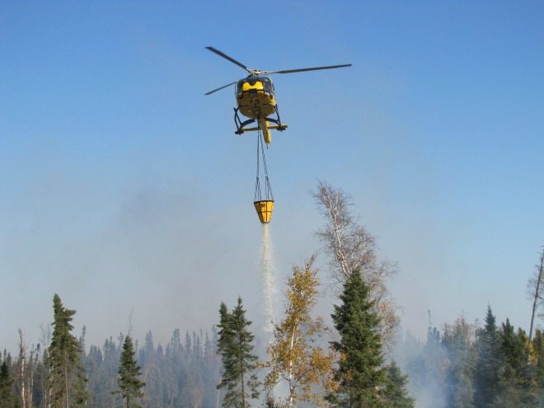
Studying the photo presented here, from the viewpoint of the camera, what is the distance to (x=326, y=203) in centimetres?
3475

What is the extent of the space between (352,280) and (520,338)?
33.5 m

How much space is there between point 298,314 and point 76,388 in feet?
111

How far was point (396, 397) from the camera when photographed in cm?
3759

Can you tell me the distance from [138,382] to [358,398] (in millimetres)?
26873

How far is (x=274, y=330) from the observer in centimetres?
2639

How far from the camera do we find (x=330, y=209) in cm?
3456

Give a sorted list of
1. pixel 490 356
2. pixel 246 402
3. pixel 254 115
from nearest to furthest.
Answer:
1. pixel 254 115
2. pixel 246 402
3. pixel 490 356

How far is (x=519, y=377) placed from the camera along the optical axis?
46.5m

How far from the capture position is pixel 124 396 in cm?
4600

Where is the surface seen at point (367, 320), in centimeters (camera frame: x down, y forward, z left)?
(600, 2789, -492)

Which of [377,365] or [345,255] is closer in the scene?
[377,365]

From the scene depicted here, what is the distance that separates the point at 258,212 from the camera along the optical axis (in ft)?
73.5

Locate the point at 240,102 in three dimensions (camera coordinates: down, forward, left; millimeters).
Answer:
(-4301, 22906, 1346)

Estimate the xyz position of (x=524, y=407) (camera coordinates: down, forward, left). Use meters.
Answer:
(16.93, 44.91, -21.01)

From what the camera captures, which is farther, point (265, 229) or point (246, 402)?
point (246, 402)

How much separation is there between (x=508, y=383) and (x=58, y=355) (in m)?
39.8

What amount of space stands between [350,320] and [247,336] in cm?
1833

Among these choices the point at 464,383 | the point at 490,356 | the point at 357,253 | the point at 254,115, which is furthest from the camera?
the point at 464,383

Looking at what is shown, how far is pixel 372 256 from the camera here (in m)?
33.6

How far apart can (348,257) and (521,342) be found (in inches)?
931

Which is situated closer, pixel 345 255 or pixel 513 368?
pixel 345 255

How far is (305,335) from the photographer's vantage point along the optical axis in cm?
2594
